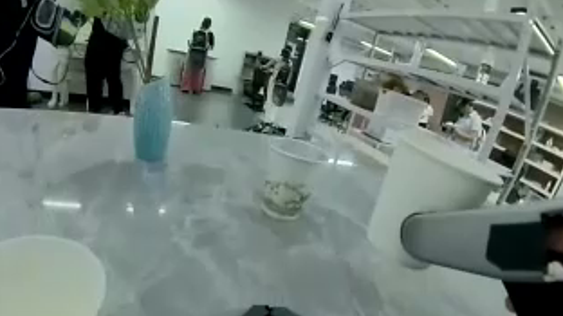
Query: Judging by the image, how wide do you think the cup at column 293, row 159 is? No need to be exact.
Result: about 0.05 metres
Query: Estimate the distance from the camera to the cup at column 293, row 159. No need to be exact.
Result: about 0.30 metres
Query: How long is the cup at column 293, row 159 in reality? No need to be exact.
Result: about 0.09 metres
